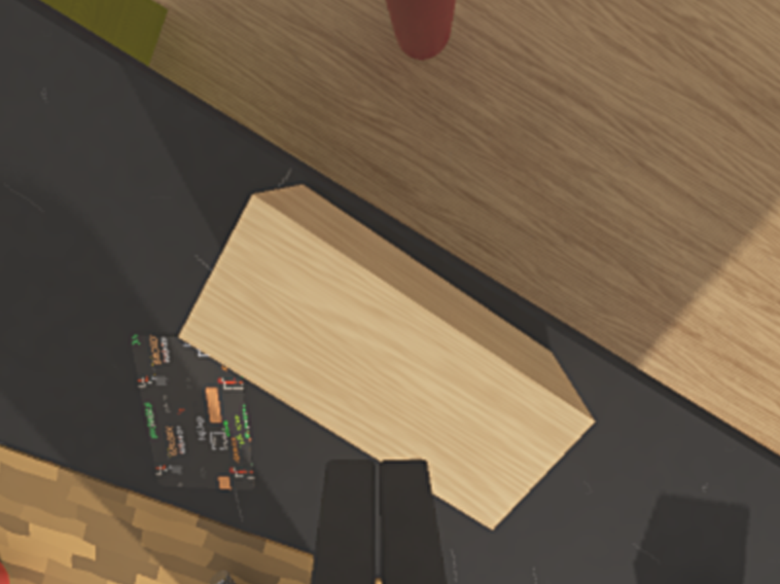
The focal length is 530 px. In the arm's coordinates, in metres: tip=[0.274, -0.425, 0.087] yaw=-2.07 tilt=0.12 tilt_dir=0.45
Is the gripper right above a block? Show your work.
Block: at (386, 353)
Spot straight below the gripper: (394, 381)
Error right in the picture ≈ -0.003 m
Error up in the picture ≈ 0.010 m
Picture right, in the arm's axes = (cos(yaw), sin(yaw)) = (cos(-2.07), sin(-2.07)) = (-0.479, -0.878)
Picture up, in the arm's axes = (-sin(yaw), cos(yaw)) = (0.878, -0.479)
Move = error right × picture right + error up × picture up = -0.003 × (-0.479, -0.878) + 0.010 × (0.878, -0.479) = (0.010, -0.002) m
New position = tip + move = (0.274, -0.425) + (0.010, -0.002) = (0.284, -0.427) m
Length of the move = √(0.010² + (-0.002)²) = 0.010 m
Lined up (within 0.02 m)? 0.010 < 0.02, so yes
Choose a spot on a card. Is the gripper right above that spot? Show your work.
Card: at (193, 415)
Spot straight below the gripper: (394, 381)
Error right in the picture ≈ -0.107 m
Error up in the picture ≈ -0.052 m
Picture right, in the arm's axes = (cos(yaw), sin(yaw)) = (cos(-2.07), sin(-2.07)) = (-0.479, -0.878)
Picture up, in the arm's axes = (-sin(yaw), cos(yaw)) = (0.878, -0.479)
Move = error right × picture right + error up × picture up = -0.107 × (-0.479, -0.878) + (-0.052) × (0.878, -0.479) = (0.006, 0.119) m
New position = tip + move = (0.274, -0.425) + (0.006, 0.119) = (0.280, -0.306) m
Length of the move = √(0.006² + 0.119²) = 0.119 m
Lined up (within 0.02 m)? 0.119 ≥ 0.02, so no
